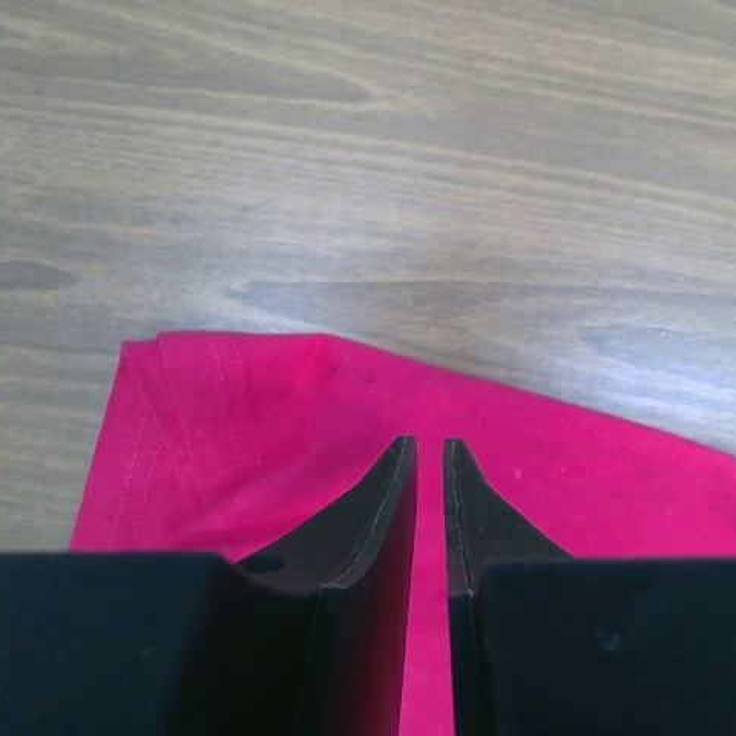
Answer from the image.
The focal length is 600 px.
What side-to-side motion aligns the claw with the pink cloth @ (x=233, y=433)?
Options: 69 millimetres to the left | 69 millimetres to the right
69 millimetres to the left

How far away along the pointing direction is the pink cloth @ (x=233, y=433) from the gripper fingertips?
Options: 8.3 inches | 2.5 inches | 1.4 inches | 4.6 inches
1.4 inches

